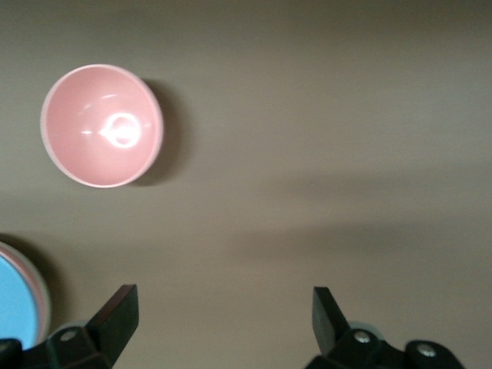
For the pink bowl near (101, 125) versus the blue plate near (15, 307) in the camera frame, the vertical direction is up.
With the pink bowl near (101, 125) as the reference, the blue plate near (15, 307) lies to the left in the picture.
